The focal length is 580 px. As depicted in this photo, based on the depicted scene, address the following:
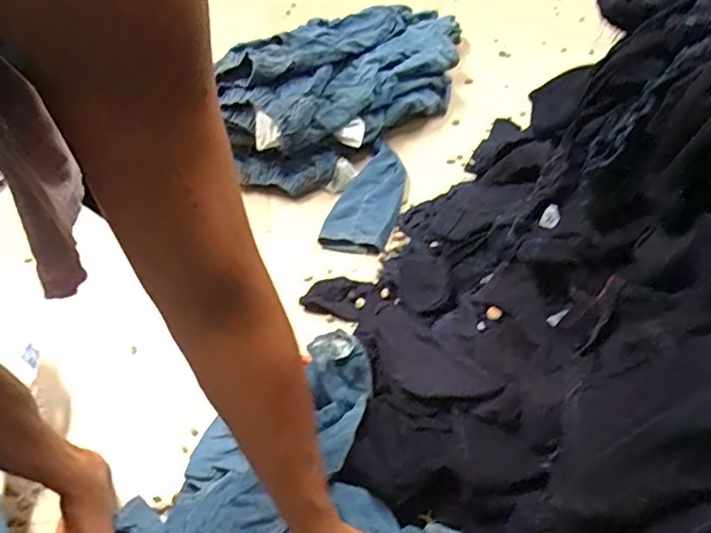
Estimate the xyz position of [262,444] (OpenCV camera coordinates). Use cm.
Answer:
(-7.1, 13.6, 44.2)

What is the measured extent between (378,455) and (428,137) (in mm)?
970

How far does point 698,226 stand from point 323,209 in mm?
979

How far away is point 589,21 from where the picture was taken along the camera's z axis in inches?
70.67

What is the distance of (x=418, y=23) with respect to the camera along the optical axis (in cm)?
170.2

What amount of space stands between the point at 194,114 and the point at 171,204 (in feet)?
0.19

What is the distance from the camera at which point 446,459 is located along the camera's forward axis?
28.69 inches

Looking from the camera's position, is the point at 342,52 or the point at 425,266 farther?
the point at 342,52

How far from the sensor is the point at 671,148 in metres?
0.54

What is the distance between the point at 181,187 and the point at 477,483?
532 millimetres

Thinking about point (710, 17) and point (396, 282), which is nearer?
point (710, 17)

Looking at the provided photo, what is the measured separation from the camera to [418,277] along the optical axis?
110.7 centimetres

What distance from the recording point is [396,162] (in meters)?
1.43

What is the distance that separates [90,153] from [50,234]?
5.2 centimetres

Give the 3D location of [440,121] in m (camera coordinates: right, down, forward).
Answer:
(0.235, -0.401, 1.600)

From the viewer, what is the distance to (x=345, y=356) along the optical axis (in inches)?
38.70

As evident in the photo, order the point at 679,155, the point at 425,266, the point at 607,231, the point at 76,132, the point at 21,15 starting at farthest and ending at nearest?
the point at 425,266 > the point at 607,231 > the point at 679,155 > the point at 76,132 > the point at 21,15

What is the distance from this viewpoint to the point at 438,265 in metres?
1.07

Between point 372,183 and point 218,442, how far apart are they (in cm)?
71.5

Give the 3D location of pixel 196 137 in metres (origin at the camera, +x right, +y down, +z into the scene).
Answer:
(-0.083, -0.067, 0.301)

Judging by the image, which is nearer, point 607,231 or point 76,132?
point 76,132

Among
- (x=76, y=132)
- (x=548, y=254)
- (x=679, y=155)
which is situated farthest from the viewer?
(x=548, y=254)

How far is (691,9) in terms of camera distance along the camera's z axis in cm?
60.3
